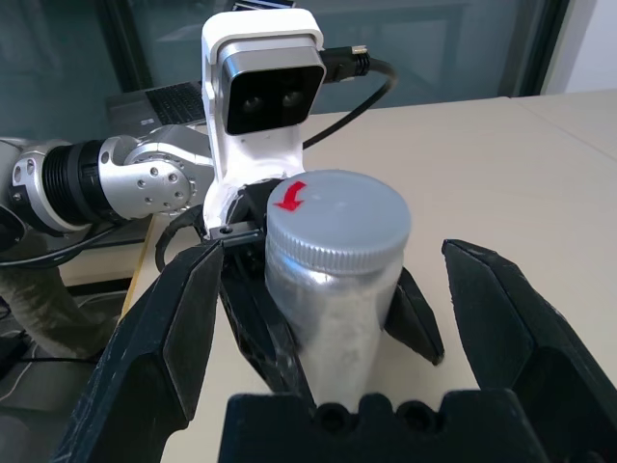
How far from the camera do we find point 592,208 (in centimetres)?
42.2

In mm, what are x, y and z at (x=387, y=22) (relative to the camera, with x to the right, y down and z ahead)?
(231, -565, 1027)

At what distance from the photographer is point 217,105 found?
17.9 centimetres

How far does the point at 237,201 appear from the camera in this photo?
0.200 meters

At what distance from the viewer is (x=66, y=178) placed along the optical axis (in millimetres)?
250

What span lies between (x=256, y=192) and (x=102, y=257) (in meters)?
1.221

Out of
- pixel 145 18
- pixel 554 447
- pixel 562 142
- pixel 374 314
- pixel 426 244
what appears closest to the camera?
pixel 554 447

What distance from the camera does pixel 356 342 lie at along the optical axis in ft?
0.502

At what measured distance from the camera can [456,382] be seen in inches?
10.37

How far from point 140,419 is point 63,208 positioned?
0.752 feet

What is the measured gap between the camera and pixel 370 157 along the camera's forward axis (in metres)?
0.565

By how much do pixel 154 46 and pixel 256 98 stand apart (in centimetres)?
96.0

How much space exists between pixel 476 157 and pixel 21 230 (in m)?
0.537

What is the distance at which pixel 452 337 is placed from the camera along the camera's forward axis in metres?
0.295

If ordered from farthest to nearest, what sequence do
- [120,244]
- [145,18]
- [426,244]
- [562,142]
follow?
[120,244], [145,18], [562,142], [426,244]

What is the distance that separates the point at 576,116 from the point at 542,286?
479 millimetres

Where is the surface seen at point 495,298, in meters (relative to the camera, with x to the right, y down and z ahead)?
(0.048, 0.017, 0.094)

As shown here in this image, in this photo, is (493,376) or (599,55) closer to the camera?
(493,376)

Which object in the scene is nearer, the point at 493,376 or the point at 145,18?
the point at 493,376

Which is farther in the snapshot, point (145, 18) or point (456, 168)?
point (145, 18)

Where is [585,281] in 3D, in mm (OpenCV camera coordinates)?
(251, 45, 333)

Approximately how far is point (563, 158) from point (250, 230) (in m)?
0.528

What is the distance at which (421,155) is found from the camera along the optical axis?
0.560 m
